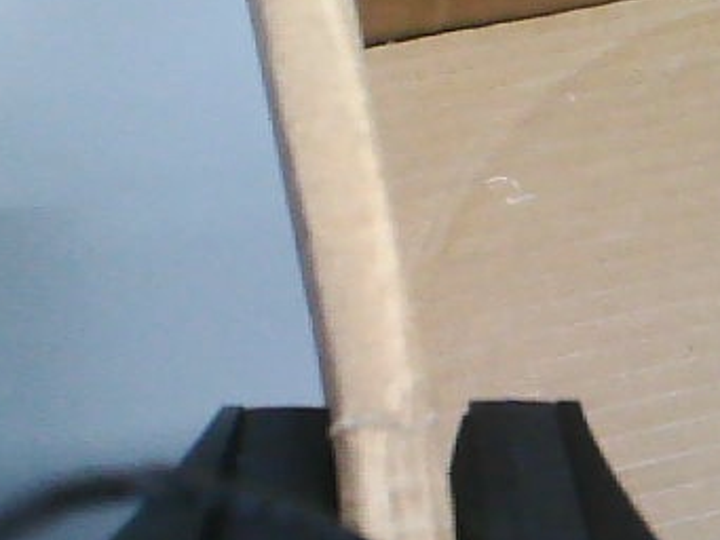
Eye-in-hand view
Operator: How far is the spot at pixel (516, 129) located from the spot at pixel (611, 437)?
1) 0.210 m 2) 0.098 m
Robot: 2)
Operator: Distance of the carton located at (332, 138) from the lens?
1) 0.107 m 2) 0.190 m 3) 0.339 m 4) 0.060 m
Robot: 1)
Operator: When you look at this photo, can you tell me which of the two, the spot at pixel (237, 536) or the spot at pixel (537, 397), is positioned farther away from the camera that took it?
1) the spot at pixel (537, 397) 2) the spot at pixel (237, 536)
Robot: 1)
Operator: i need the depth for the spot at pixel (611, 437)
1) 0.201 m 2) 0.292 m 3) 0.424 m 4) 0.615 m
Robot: 2)
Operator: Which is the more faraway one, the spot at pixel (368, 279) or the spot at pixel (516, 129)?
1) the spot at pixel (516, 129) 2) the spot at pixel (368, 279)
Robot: 1)
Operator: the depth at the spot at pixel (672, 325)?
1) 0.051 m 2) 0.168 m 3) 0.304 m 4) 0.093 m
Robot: 3)
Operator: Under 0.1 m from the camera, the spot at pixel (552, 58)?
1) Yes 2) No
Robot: 2)
